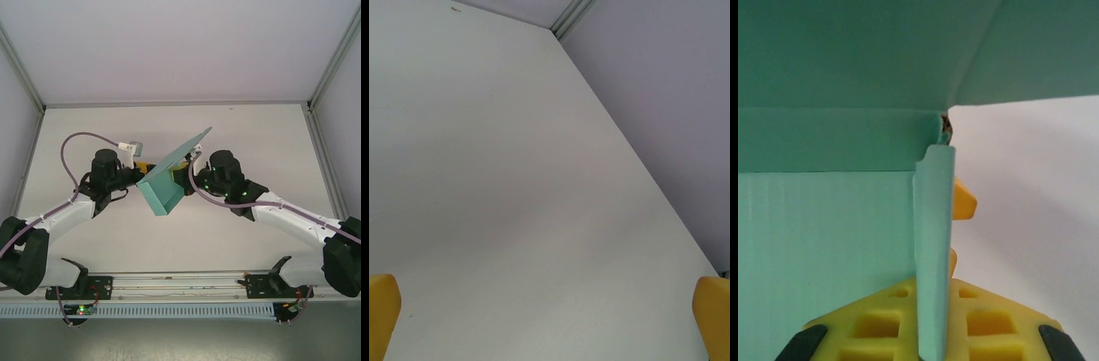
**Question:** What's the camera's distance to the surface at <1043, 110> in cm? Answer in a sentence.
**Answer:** The camera is 46.9 centimetres from the surface at <1043, 110>.

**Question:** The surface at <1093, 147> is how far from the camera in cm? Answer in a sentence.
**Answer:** That's 38.5 centimetres.

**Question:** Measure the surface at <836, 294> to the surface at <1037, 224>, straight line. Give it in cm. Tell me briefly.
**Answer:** Estimated: 28.8 centimetres.

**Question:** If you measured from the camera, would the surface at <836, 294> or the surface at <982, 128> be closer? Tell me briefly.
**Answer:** The surface at <836, 294>, I think.

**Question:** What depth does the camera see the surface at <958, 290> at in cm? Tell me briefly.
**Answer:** 8.2 centimetres.

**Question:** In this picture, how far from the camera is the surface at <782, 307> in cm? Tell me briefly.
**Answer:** Close to 10.4 centimetres.

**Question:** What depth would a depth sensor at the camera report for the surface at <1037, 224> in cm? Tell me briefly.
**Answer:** 33.6 centimetres or so.

